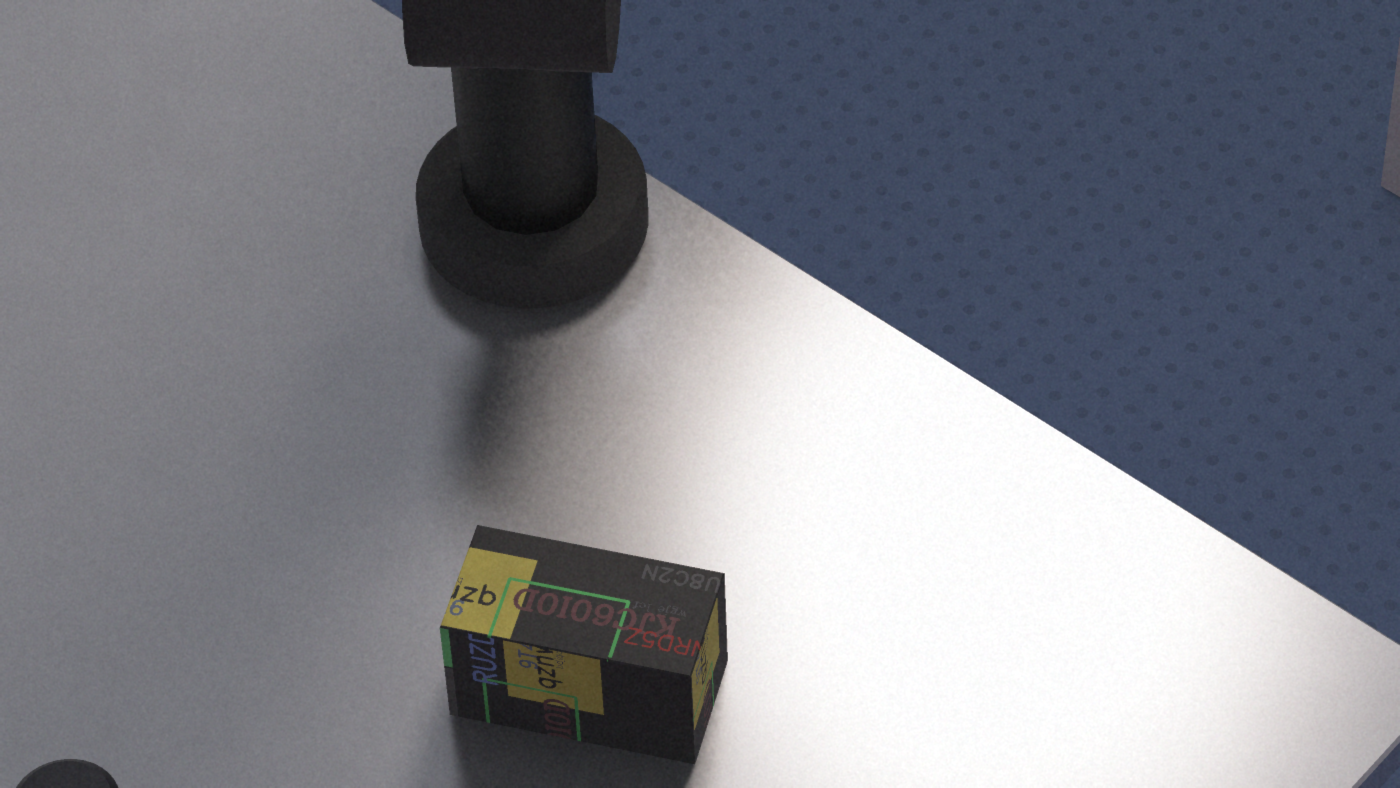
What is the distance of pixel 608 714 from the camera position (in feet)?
7.889

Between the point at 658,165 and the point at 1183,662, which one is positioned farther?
the point at 658,165

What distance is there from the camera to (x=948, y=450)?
8.344ft

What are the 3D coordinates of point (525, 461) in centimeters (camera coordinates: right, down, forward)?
(-9.3, 3.6, 254.6)

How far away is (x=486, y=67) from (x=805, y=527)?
29.4 cm

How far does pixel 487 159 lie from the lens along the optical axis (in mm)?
2561

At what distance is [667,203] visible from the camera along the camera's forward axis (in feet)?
8.722

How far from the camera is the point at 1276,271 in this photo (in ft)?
12.509

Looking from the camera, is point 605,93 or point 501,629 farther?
point 605,93

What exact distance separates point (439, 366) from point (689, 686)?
30.6 centimetres

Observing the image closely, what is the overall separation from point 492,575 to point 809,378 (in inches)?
10.20

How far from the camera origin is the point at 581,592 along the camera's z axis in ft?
7.856

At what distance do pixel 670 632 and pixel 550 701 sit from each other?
0.255 ft

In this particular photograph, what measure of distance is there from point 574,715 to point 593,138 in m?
0.348

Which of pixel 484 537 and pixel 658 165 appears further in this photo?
pixel 658 165

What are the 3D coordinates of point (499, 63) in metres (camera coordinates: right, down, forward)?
(-0.104, -0.172, 2.484)

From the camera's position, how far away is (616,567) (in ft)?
7.886

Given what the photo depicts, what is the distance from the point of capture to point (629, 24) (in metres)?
4.002

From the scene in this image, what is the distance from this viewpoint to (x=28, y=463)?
8.380ft

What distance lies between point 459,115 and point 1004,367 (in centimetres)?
125.9

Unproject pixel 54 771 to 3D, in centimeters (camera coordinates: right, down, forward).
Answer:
(-30.7, 17.9, 226.5)
